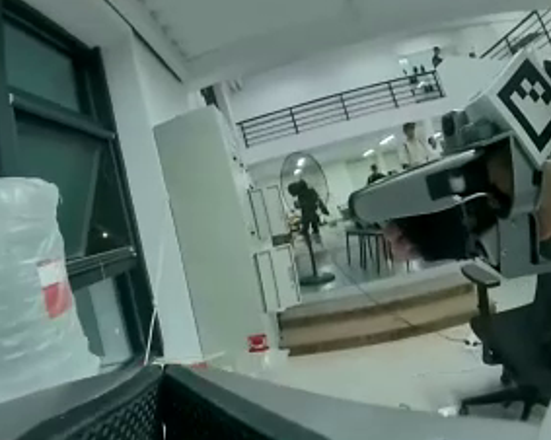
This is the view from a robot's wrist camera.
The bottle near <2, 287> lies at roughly 29.6 centimetres from the camera.
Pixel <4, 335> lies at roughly 28.7 centimetres from the camera.
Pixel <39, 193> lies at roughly 38.7 centimetres from the camera.
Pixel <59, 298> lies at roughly 38.8 centimetres from the camera.
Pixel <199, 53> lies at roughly 265.9 centimetres from the camera.
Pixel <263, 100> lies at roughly 680.0 centimetres from the camera.
